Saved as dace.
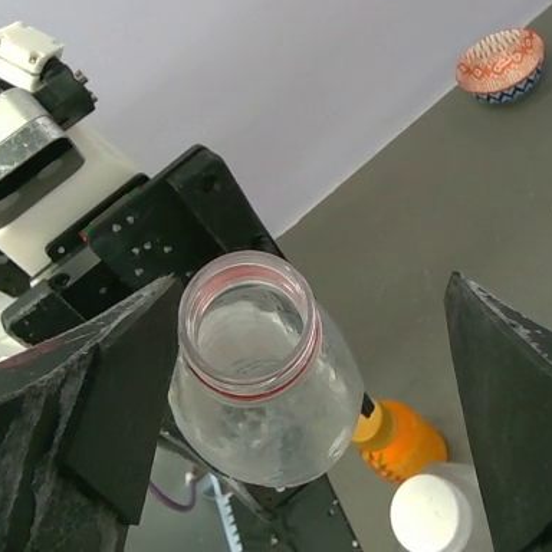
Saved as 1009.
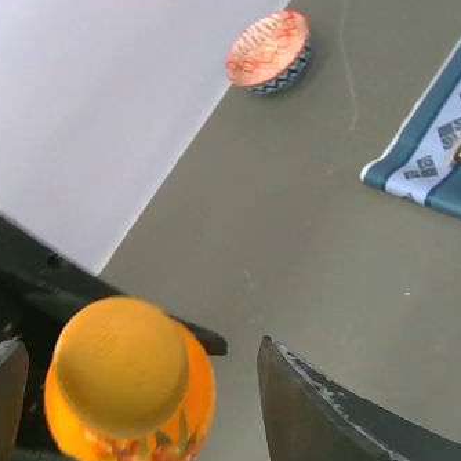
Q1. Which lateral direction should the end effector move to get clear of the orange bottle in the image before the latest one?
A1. left

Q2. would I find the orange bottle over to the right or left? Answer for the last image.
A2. left

